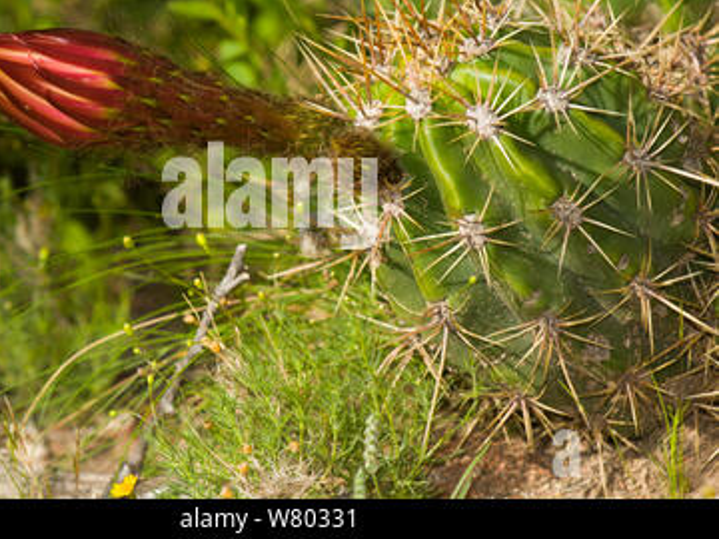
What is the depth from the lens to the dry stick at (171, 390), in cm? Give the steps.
Edge pixels: (247, 251), (114, 496)
Actual span parallel to the image plane ~ 7.8 cm
Apparent span = sqrt((247 - 114)**2 + (496 - 251)**2) = 279 px
Focal length ~ 2830 px
Distance from the camera = focal length * actual span / apparent span = 2830 * 7.8 / 279 = 79.1 cm
